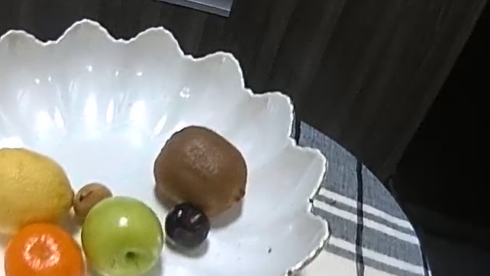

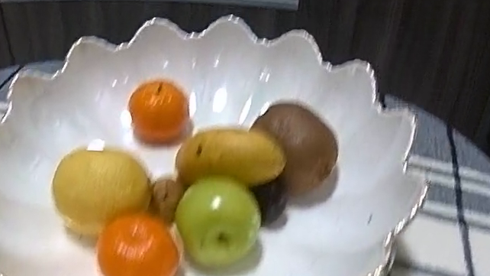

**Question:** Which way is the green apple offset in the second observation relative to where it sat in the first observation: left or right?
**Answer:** right

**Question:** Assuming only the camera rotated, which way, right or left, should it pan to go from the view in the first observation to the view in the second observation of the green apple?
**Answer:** left

